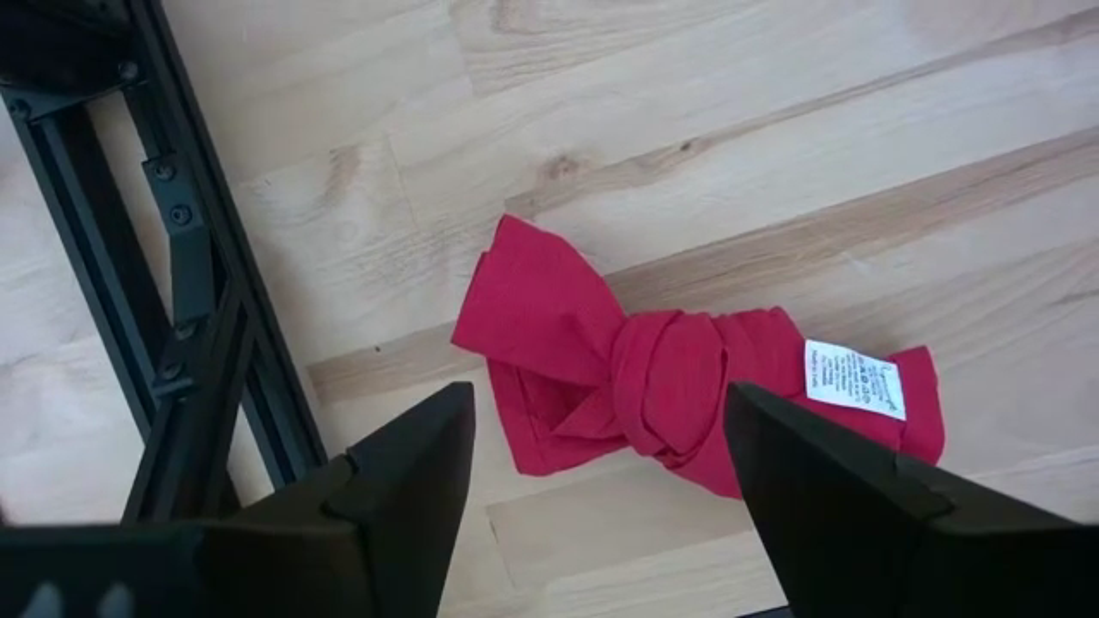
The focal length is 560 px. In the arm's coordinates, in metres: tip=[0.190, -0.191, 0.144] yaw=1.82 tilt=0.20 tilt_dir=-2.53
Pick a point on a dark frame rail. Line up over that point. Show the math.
Dark frame rail: pixel (189, 294)
Going straight down, the gripper lands at: (601, 315)
Gap right in the picture ≈ -0.175 m
Gap up in the picture ≈ 0.009 m
Picture right, in the arm's axes = (cos(yaw), sin(yaw)) = (cos(1.82), sin(1.82)) = (-0.247, 0.969)
Picture up, in the arm's axes = (-sin(yaw), cos(yaw)) = (-0.969, -0.247)
Move = gap right × picture right + gap up × picture up = -0.175 × (-0.247, 0.969) + 0.009 × (-0.969, -0.247) = (0.035, -0.172) m
New position = tip + move = (0.190, -0.191) + (0.035, -0.172) = (0.225, -0.363) m
Distance to move = √(0.035² + (-0.172)²) = 0.176 m
Lined up before the move (within 0.02 m)? 0.176 ≥ 0.02, so no
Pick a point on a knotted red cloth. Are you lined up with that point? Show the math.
Knotted red cloth: pixel (689, 378)
Going straight down, the gripper lands at: (601, 315)
Gap right in the picture ≈ 0.034 m
Gap up in the picture ≈ -0.023 m
Picture right, in the arm's axes = (cos(yaw), sin(yaw)) = (cos(1.82), sin(1.82)) = (-0.247, 0.969)
Picture up, in the arm's axes = (-sin(yaw), cos(yaw)) = (-0.969, -0.247)
Move = gap right × picture right + gap up × picture up = 0.034 × (-0.247, 0.969) + (-0.023) × (-0.969, -0.247) = (0.014, 0.039) m
New position = tip + move = (0.190, -0.191) + (0.014, 0.039) = (0.204, -0.152) m
Distance to move = √(0.014² + 0.039²) = 0.041 m
Lined up (within 0.02 m)? 0.041 ≥ 0.02, so no
